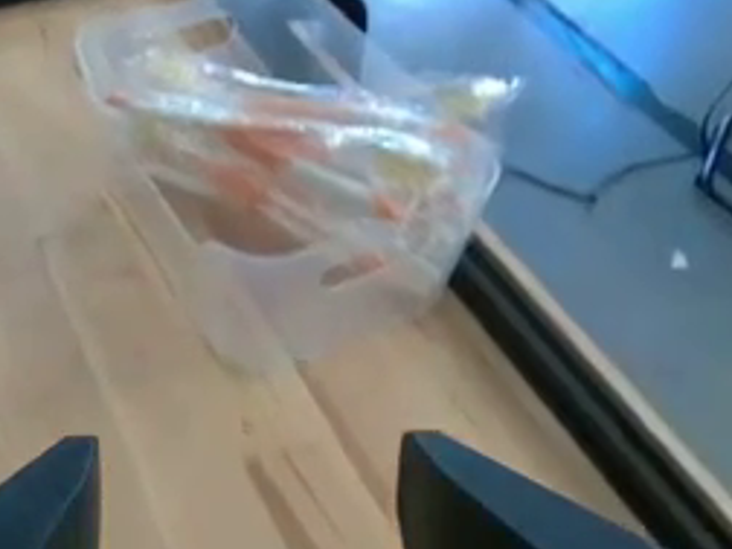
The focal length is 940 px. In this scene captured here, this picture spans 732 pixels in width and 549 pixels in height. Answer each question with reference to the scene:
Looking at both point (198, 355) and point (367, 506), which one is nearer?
point (367, 506)

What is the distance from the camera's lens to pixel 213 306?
1.356ft

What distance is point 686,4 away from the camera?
100.04 inches

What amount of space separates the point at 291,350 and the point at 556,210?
1.54m

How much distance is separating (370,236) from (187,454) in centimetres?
12.1

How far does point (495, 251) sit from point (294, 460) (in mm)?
158

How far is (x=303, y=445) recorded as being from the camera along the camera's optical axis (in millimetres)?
411

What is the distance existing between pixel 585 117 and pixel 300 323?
71.98 inches

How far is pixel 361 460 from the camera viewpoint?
411 mm

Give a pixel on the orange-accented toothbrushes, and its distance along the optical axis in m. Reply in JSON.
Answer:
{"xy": [289, 149], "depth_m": 0.423}

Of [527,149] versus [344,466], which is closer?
[344,466]

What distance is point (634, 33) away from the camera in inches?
95.01

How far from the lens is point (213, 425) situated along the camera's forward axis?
0.41 metres

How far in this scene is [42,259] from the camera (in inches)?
18.30

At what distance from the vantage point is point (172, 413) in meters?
0.41

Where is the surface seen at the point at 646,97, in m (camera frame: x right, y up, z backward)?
(0.592, 0.384, -2.227)

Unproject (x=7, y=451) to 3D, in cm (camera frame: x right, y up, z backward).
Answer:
(-15.4, -7.7, -38.3)

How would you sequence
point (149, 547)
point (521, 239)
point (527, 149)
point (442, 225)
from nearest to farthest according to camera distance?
point (149, 547)
point (442, 225)
point (521, 239)
point (527, 149)
